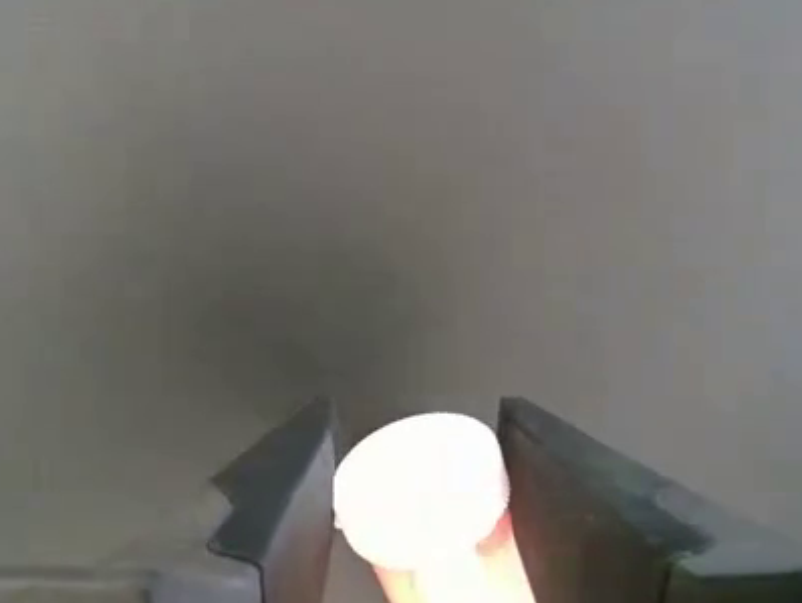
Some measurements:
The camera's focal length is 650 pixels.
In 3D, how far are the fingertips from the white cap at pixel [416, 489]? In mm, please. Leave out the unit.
15
